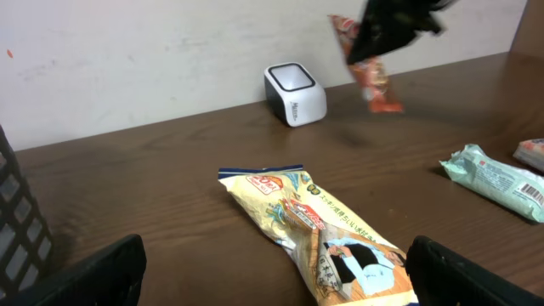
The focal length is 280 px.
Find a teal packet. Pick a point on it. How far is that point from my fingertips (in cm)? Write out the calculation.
Where the fingertips would meet: at (271, 251), depth: about 9.5 cm
Teal packet: at (505, 183), depth: about 30.5 cm
Forward = object depth - fingertip depth = 30.5 - 9.5 = 21.0 cm
Right of the fingertips: about 25.9 cm
Down from the fingertips: about -0.1 cm
Straight-line distance = sqrt(forward^2 + right^2 + down^2) = sqrt(21.0^2 + 25.9^2 + (-0.1)^2) = 33.3 cm
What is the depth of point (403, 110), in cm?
55.2
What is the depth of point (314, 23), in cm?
59.5
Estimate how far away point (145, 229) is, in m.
0.328
